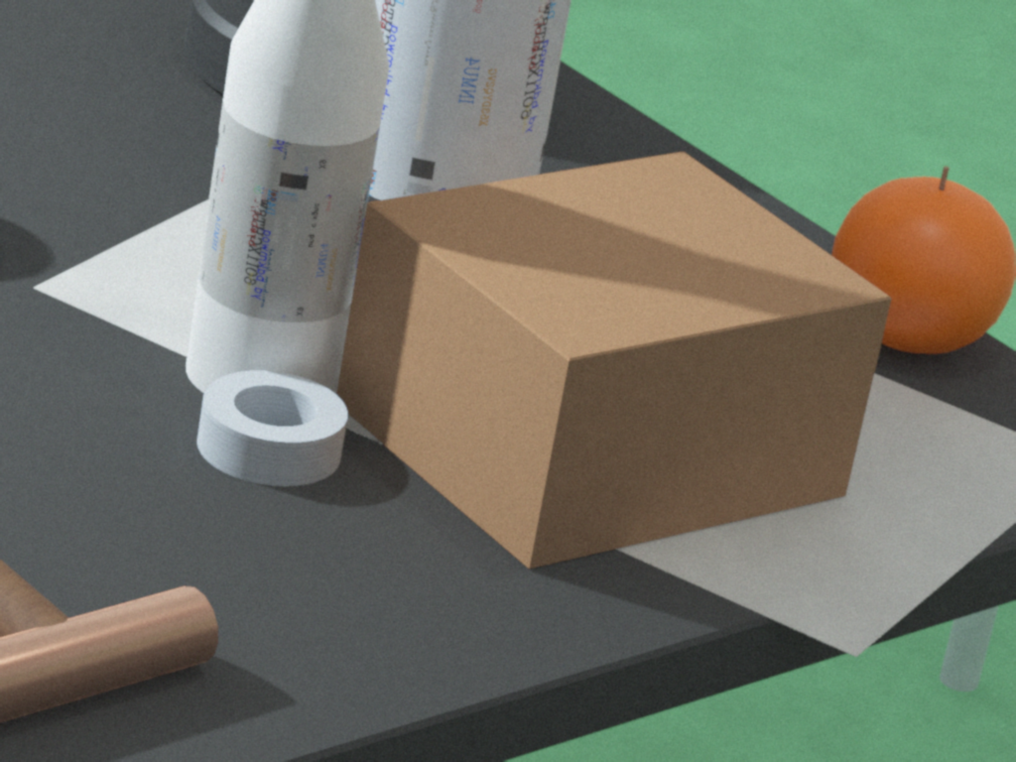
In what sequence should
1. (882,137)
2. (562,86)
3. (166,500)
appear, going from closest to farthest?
(166,500)
(562,86)
(882,137)

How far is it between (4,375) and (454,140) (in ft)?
0.696

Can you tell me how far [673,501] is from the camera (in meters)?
1.503

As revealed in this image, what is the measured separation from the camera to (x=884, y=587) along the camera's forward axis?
4.938ft

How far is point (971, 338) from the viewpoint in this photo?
1.667 m

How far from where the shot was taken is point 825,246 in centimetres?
176.4

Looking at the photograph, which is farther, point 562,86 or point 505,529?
point 562,86

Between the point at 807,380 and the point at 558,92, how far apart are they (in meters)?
0.385

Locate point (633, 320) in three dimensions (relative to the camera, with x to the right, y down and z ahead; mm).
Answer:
(46, -22, 1468)

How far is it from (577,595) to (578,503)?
0.113ft

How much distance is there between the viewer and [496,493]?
1.482 m

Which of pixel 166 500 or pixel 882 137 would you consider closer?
pixel 166 500

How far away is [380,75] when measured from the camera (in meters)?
1.500

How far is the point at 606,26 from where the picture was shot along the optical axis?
380.7cm

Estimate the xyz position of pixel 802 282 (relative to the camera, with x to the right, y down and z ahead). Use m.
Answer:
(0.112, -0.037, 1.520)

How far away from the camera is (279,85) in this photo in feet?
4.870

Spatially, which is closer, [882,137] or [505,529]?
[505,529]

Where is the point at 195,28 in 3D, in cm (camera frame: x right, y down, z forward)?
(-14.0, -15.9, 180.5)

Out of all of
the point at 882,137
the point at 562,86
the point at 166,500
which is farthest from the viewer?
the point at 882,137

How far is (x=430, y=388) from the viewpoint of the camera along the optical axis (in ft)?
4.944

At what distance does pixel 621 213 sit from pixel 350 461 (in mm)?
143

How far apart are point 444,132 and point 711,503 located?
20.5 cm

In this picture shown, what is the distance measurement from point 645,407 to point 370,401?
12.6 centimetres
